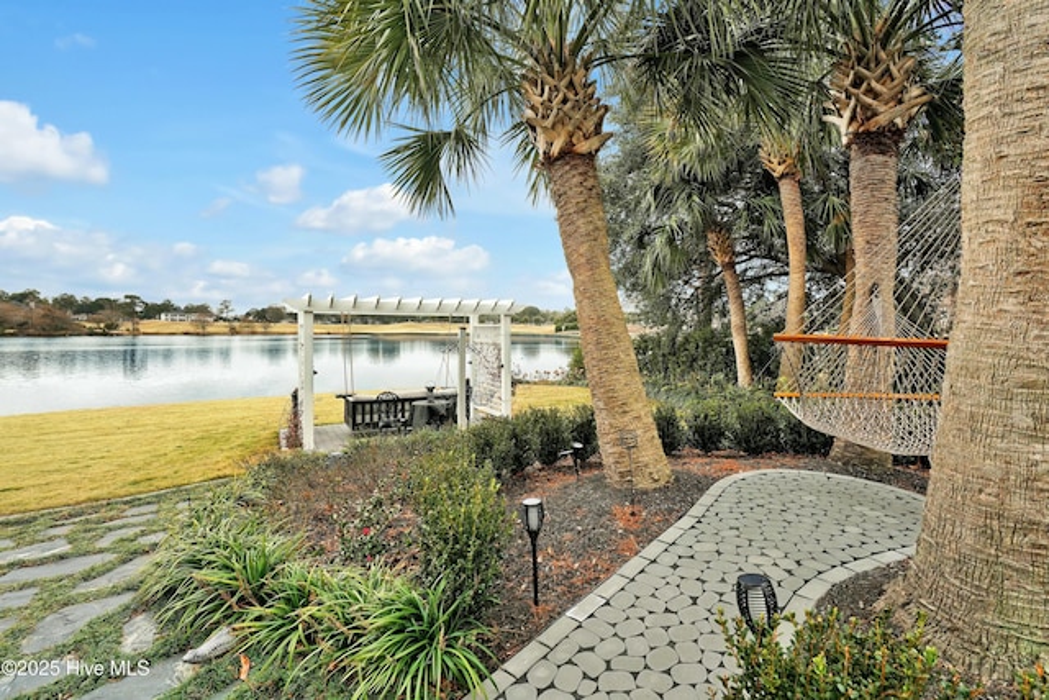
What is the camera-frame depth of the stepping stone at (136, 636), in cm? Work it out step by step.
Opposite edges: (140, 614), (140, 652)
True size across the view: about 22.4 cm
Size in the image = 652 - 614 = 38 px
Focal length: about 470 px
Distance from the camera = focal length * true size / size in the image = 470 * 22.4 / 38 = 277.1 cm
